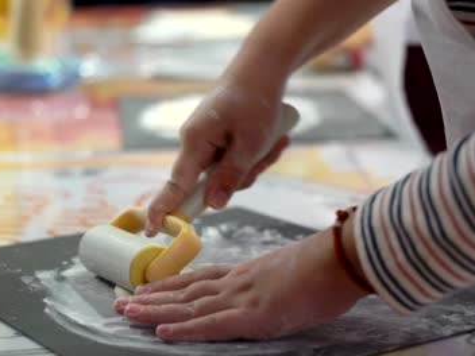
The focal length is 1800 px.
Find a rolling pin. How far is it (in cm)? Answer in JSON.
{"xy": [146, 255], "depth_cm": 116.4}
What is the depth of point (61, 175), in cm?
152.8
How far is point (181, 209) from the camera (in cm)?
122.0
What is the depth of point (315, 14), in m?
1.216
